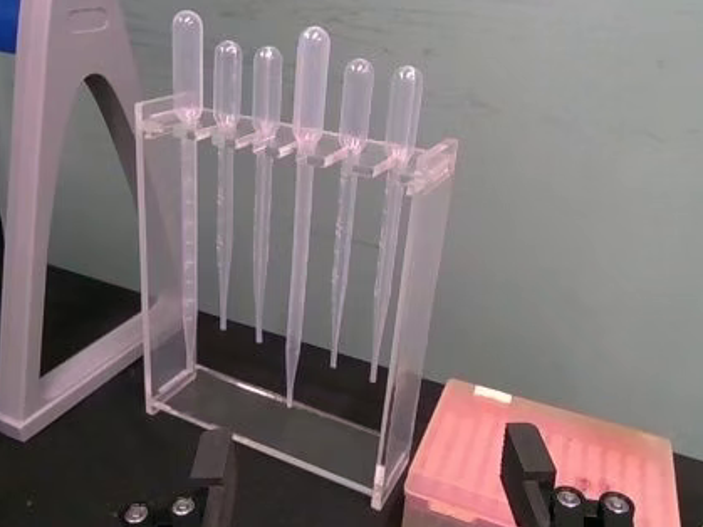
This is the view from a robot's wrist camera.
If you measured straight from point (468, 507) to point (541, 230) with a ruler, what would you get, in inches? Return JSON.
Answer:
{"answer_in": 17.7}
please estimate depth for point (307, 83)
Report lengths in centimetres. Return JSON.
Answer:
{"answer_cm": 29.8}
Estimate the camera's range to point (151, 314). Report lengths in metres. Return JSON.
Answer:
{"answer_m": 0.371}
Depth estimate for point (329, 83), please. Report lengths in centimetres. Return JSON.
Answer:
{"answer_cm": 71.2}
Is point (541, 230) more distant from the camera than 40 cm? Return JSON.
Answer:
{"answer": true}
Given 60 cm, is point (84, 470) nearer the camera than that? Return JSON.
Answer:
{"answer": true}
